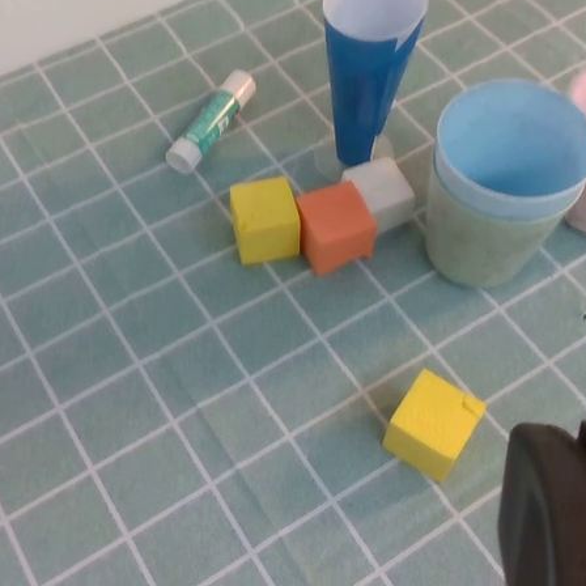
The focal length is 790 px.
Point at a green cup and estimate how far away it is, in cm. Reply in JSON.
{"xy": [484, 238], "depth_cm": 40.6}
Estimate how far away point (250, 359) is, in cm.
44.1
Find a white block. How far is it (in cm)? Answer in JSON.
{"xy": [382, 192], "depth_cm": 46.3}
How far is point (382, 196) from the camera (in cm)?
46.2
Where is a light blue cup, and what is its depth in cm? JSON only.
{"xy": [517, 141], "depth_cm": 42.9}
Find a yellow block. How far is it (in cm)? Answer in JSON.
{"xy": [434, 424], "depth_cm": 38.2}
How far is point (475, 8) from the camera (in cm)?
59.1
